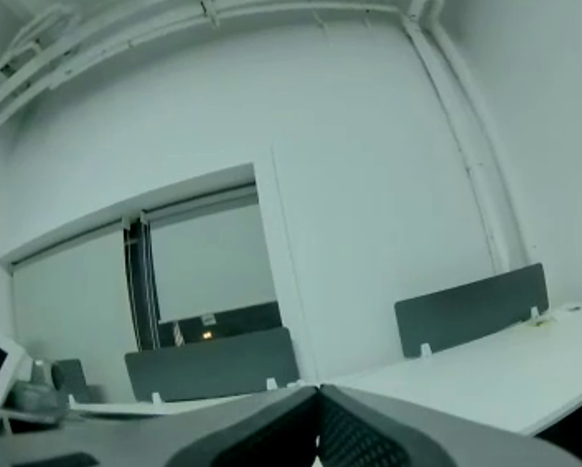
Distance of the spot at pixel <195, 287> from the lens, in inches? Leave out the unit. 50.8
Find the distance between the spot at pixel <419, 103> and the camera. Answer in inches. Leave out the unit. 48.7
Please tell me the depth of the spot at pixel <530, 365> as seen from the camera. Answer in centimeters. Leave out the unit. 47.6
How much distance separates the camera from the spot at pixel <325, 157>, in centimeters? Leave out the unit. 119.4
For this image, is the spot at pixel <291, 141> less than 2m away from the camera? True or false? true
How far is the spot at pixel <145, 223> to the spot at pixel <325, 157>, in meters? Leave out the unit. 1.070
